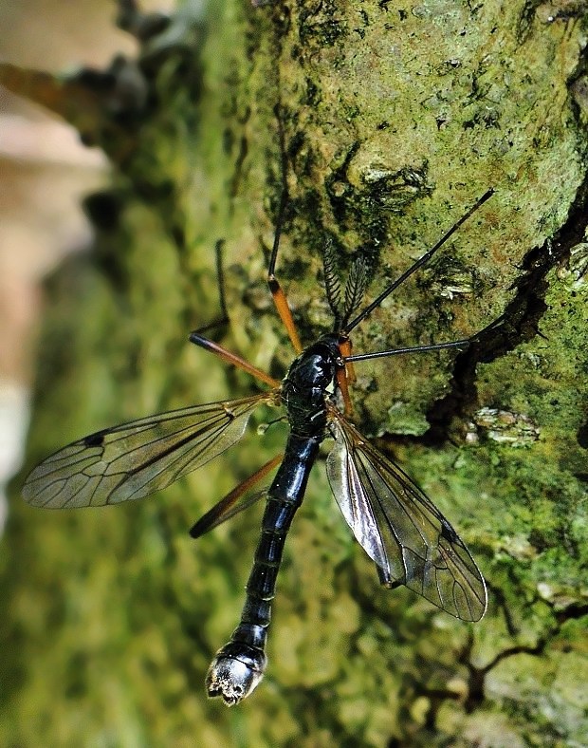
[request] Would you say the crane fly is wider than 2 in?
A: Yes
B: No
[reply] B
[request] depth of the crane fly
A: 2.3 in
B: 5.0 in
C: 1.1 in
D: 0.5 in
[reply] A
